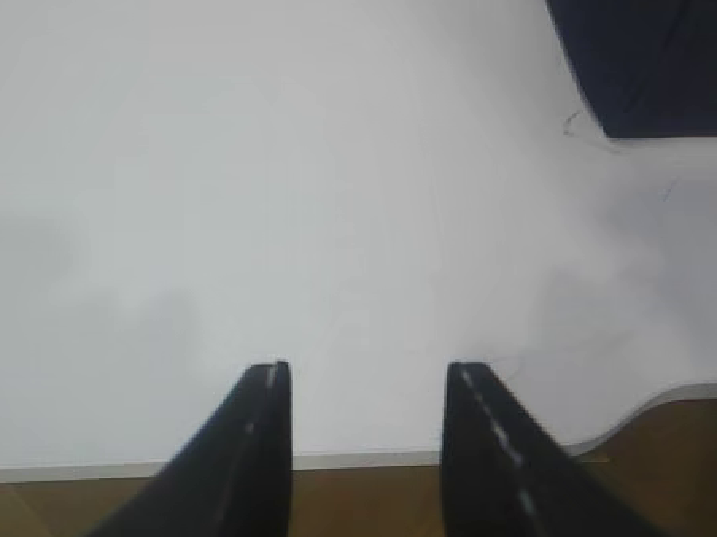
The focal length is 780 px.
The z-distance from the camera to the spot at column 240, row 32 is 45.6 centimetres.
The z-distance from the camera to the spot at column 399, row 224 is 38.6 centimetres.
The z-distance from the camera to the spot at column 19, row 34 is 45.0 centimetres.
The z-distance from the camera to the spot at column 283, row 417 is 10.8 centimetres.
